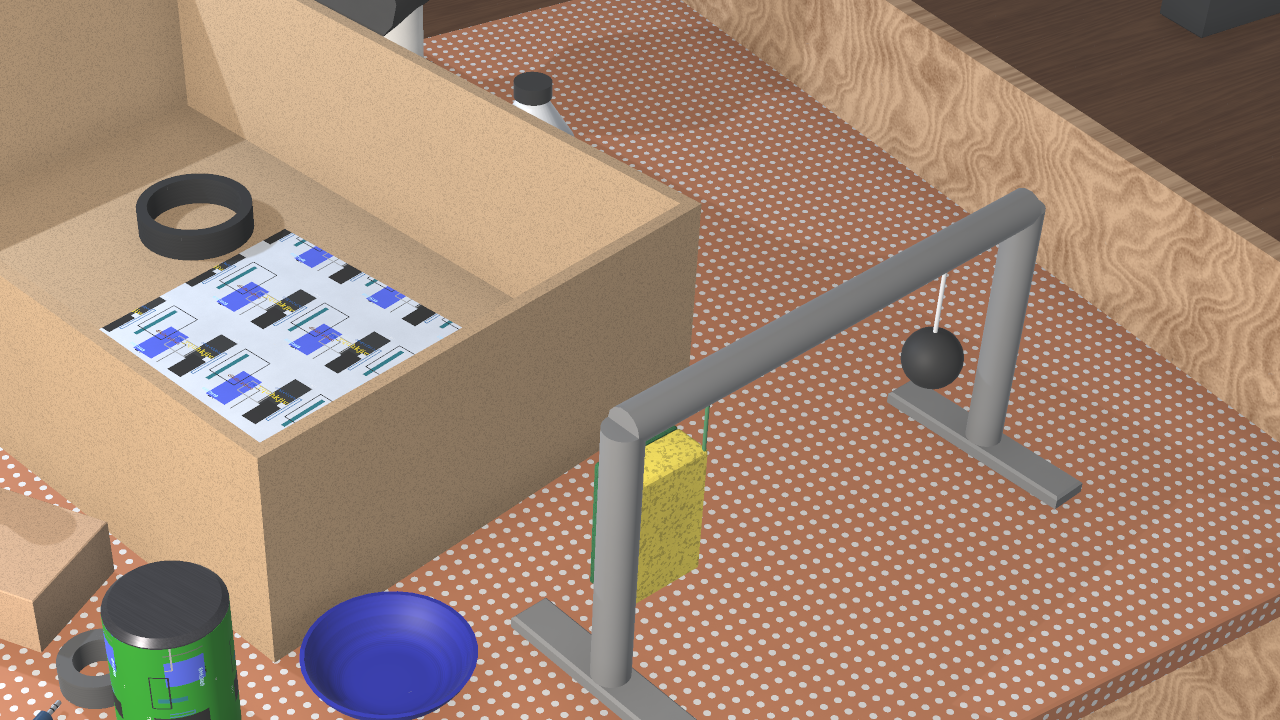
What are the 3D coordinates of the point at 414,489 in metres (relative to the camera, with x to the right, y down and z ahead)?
(-0.148, 0.085, 1.369)

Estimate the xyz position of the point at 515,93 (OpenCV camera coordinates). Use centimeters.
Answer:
(-9.6, -20.5, 161.0)

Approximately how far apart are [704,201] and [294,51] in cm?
36.7

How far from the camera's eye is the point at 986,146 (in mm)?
1751

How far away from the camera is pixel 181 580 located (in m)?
1.236

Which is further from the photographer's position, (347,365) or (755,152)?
(755,152)

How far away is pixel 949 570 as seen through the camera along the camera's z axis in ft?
4.711

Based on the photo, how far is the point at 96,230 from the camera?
1.713 meters

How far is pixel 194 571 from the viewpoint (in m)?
1.243

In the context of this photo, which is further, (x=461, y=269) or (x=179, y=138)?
(x=179, y=138)

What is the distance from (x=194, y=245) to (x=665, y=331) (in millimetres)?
414

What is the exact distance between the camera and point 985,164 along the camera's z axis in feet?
5.773

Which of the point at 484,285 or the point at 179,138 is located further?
the point at 179,138

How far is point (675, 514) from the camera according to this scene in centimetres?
128.9

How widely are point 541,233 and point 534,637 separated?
1.222ft

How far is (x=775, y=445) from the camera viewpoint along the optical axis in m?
1.535

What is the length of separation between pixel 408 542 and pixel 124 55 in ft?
2.062

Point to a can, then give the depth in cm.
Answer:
(171,644), 119.8 cm
